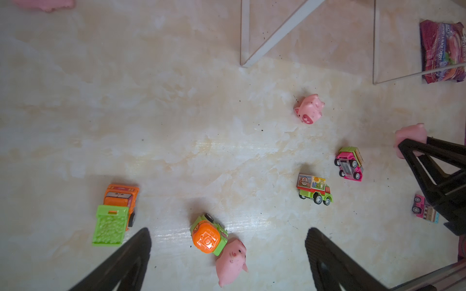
Input: Depth reading at the green bed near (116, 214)?
Output: 15.4 cm
Input: The striped truck vs the orange-and-green car, which is nearer the lens?
Output: the orange-and-green car
Input: Please estimate the real-world length of the striped truck, taking its longest visible dimension.
Output: 5.2 cm
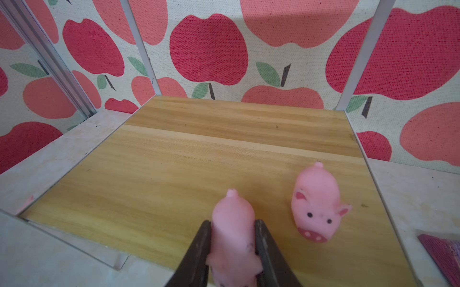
Input: Depth reading at the shelf pig?
Output: 10.2 cm
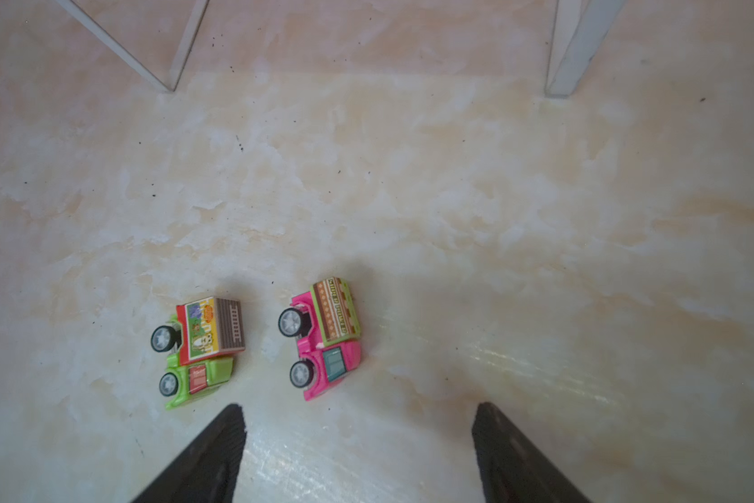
Input: Depth reading at the pink car near (326, 337)?
Output: 14.3 cm
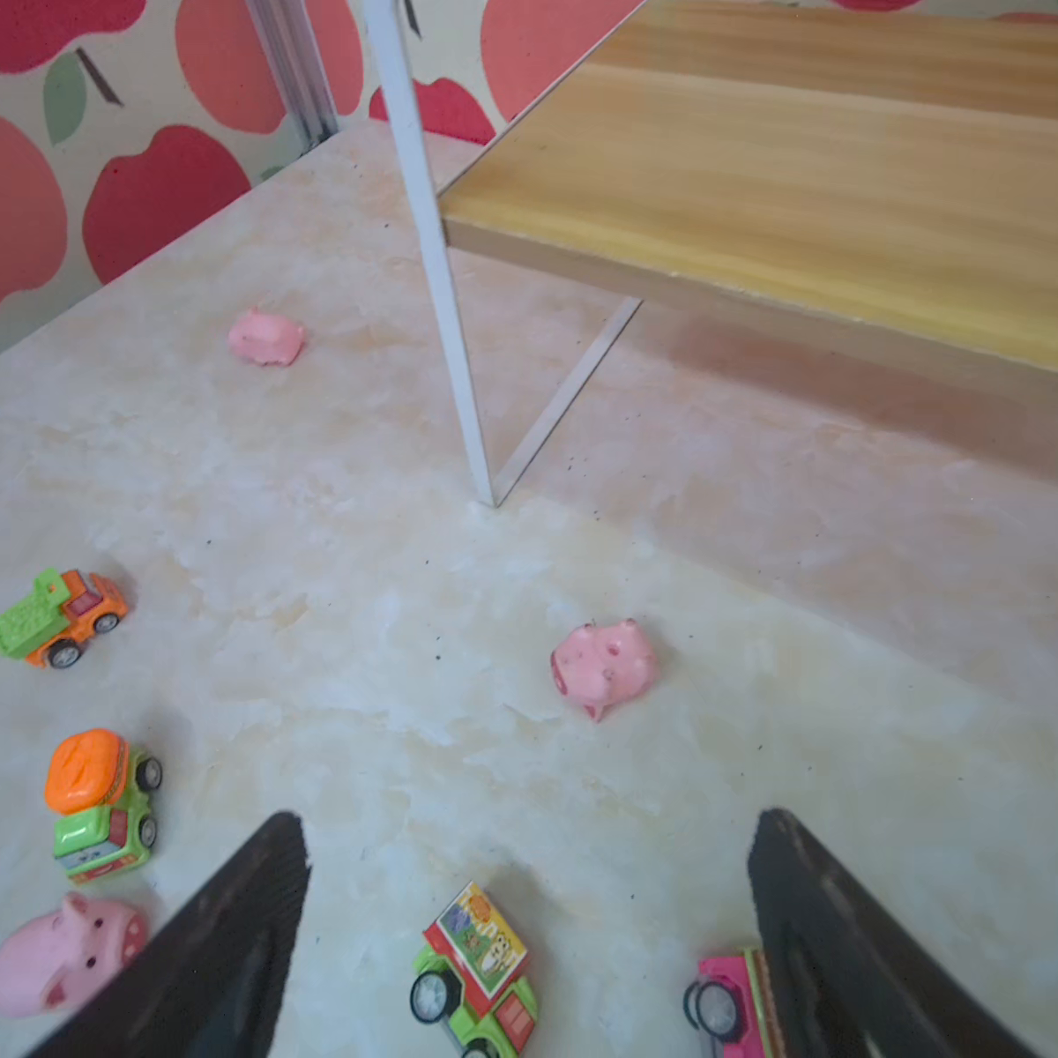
Input: Depth reading at the pig?
Output: 24.3 cm
